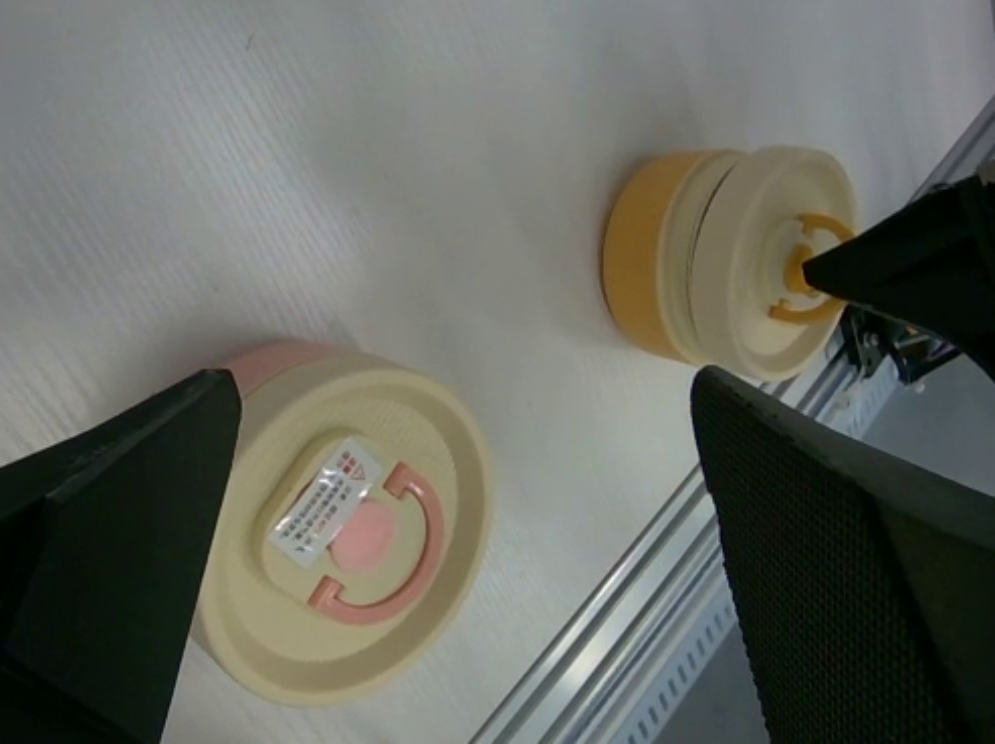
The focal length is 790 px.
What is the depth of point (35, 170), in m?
0.247
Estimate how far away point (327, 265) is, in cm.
31.7
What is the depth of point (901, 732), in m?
0.077
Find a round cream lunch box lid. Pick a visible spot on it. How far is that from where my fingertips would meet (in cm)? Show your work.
Where the fingertips would meet: pixel (457, 389), depth ≈ 14.9 cm
Round cream lunch box lid: pixel (327, 398), depth ≈ 25.3 cm
Forward = object depth − fingertip depth = 25.3 − 14.9 = 10.4 cm
Right of the fingertips ≈ -4.1 cm
Down from the fingertips ≈ 1.6 cm
Straight-line distance = √(forward² + right² + down²) = √(10.4² + (-4.1)² + 1.6²) = 11.3 cm
